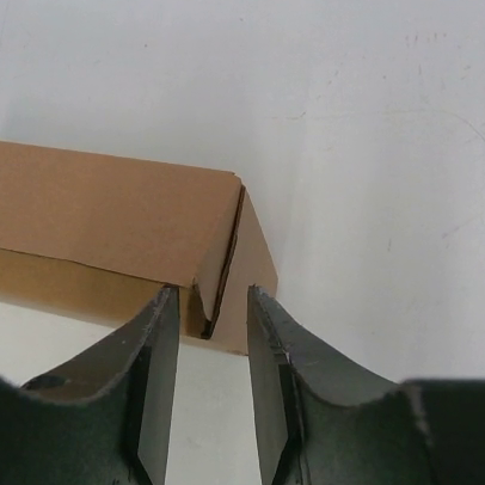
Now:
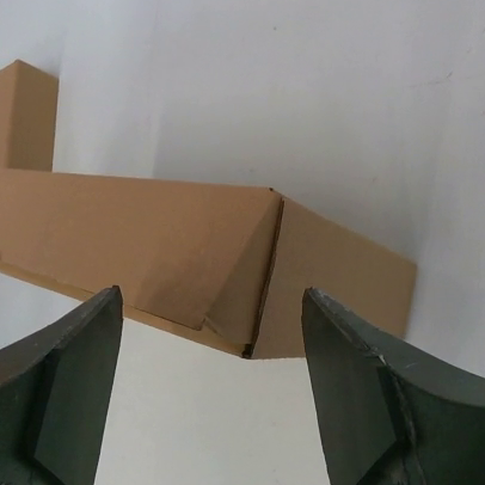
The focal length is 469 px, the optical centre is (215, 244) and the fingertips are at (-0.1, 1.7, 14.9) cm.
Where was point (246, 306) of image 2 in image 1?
[213, 281]
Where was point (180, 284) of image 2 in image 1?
[154, 247]
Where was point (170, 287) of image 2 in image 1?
[141, 249]
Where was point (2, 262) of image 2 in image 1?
out of view
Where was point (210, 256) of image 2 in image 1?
[184, 224]
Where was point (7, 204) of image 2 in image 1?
out of view
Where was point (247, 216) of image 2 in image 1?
[217, 193]
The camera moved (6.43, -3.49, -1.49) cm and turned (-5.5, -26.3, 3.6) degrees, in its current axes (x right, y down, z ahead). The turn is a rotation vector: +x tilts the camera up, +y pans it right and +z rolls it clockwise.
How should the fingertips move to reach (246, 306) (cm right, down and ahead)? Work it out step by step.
Same point in image 1: (213, 281)
Lens distortion: small
Corrected for the turn = (213, 281) rotated by (5.5, 26.3, -3.6) degrees = (445, 229)
Shift in x = 445 - 246 = 199 px
Pixels from centre = 445 - 215 = 230 px
Depth = (focal length * move right - pixels from centre * move ahead) / shift = (469 * 6.43 - 230 * (-1.49)) / 199 = (3015.67 - (-342.7)) / 199 = 3358.37 / 199 = 16.9 cm
Right of the camera = (x - centre x) * depth / focal length = (246 - 215) * 16.9 / 469 = 1.1 cm
Down from the camera = (y - centre y) * depth / focal length = (306 - 244) * 16.9 / 469 = 2.2 cm
From the fingertips = (right, down, depth) - fingertips = (1.1, 2.2, 16.9) - (-0.1, 1.7, 14.9) = (1.2, 0.5, 2.0) cm
Is that point where the fingertips would close? no
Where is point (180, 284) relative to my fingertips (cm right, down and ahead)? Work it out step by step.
Same point in image 1: (154, 247)
Lens distortion: small
Corrected for the turn = (154, 247) rotated by (5.5, 26.3, -3.6) degrees = (375, 197)
Shift in x = 375 - 180 = 195 px
Pixels from centre = 375 - 215 = 160 px
Depth = (focal length * move right - pixels from centre * move ahead) / shift = (469 * 6.43 - 160 * (-1.49)) / 195 = (3015.67 - (-238.4)) / 195 = 3254.07 / 195 = 16.7 cm
Right of the camera = (x - centre x) * depth / focal length = (180 - 215) * 16.7 / 469 = -1.2 cm
Down from the camera = (y - centre y) * depth / focal length = (284 - 244) * 16.7 / 469 = 1.4 cm
From the fingertips = (right, down, depth) - fingertips = (-1.2, 1.4, 16.7) - (-0.1, 1.7, 14.9) = (-1.1, -0.3, 1.8) cm
Is that point where the fingertips would close? maybe
